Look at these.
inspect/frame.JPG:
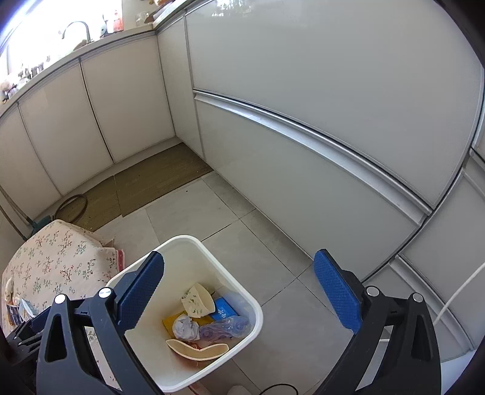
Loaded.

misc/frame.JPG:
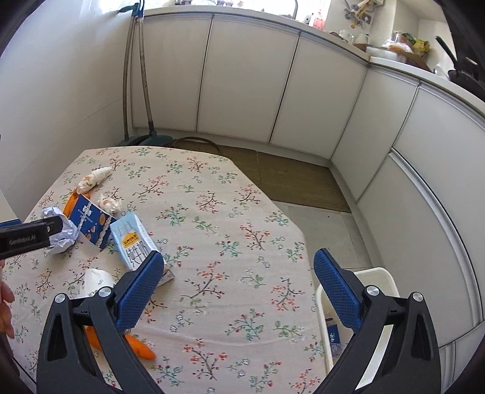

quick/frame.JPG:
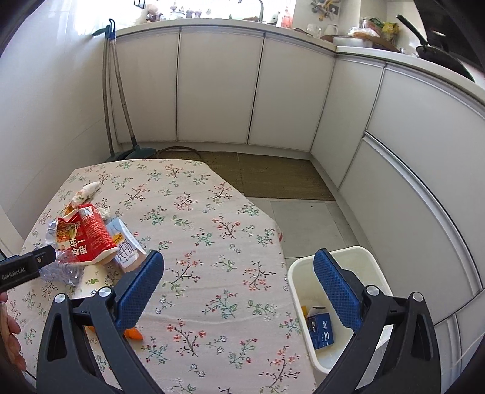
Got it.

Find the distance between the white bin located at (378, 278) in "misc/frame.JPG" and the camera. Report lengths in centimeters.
29.9 centimetres

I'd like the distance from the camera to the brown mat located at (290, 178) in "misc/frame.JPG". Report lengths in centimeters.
93.2 centimetres

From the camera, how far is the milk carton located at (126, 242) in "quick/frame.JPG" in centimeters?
25.8 centimetres

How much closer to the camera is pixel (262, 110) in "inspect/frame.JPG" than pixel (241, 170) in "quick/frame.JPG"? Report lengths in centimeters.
61.8 centimetres

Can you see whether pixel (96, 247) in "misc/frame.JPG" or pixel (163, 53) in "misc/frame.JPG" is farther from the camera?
pixel (163, 53) in "misc/frame.JPG"

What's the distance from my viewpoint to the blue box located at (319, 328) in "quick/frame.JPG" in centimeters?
38.7 centimetres

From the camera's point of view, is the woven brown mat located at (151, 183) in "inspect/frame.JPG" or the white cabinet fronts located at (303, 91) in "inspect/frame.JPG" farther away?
the woven brown mat

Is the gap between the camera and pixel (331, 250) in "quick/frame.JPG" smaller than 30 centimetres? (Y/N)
N

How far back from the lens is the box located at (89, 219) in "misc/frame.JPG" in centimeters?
23.5 centimetres

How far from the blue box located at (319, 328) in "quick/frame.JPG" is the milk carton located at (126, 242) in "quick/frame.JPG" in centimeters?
50.9 centimetres

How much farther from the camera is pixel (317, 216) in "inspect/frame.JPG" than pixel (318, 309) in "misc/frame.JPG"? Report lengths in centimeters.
14.6 centimetres

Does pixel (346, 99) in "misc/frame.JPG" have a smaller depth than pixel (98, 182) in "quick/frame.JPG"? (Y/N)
N

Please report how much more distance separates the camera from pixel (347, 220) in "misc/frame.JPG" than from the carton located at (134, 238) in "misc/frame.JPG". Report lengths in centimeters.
56.2 centimetres

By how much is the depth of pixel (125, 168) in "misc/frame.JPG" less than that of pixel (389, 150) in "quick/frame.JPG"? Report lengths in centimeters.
11.4 centimetres

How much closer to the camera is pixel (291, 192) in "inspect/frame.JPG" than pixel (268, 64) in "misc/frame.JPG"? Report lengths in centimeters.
26.9 centimetres

